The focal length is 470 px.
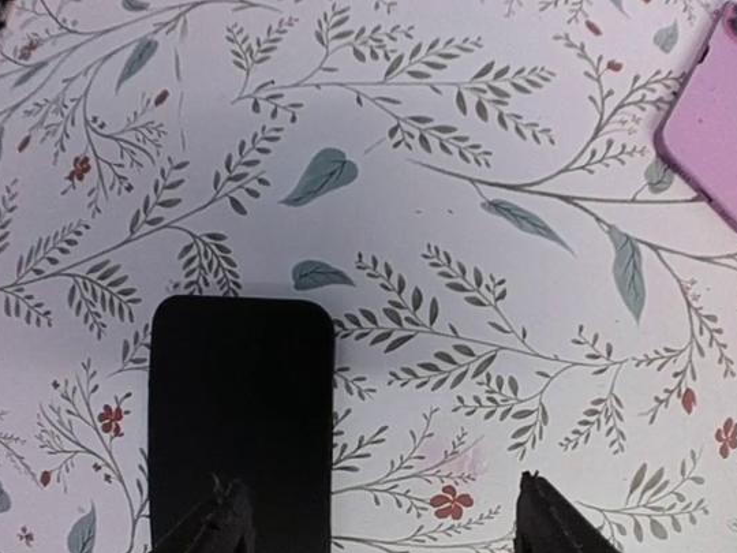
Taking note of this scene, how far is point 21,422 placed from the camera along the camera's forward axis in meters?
0.167

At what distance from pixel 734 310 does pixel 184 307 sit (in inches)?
9.16

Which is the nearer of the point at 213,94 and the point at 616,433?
the point at 616,433

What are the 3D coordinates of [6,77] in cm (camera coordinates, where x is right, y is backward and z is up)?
(-21.5, -20.0, 11.5)

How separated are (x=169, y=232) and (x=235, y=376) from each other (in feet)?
0.214

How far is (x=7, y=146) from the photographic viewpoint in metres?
0.191

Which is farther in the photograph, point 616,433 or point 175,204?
point 175,204

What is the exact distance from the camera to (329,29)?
192 millimetres

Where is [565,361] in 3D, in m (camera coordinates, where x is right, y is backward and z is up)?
(0.075, -0.164, -0.032)

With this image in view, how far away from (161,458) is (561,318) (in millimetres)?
162

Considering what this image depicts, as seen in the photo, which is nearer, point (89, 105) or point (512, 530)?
point (512, 530)

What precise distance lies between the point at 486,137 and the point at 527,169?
0.070ft

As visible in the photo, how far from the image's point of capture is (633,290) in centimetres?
16.7

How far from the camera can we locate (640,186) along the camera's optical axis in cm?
17.4

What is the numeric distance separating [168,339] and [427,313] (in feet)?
0.322

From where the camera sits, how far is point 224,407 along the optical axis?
16.0 centimetres

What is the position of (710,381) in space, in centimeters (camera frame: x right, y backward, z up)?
(14.6, -15.9, -4.6)

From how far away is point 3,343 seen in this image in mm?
173

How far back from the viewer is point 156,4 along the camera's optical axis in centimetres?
20.1

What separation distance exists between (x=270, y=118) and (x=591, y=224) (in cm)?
13.9

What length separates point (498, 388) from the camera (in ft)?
0.537
